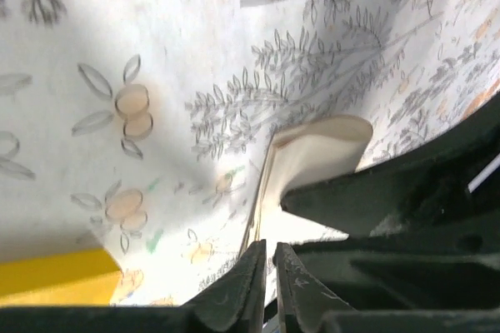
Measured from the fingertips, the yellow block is 7.2cm away.
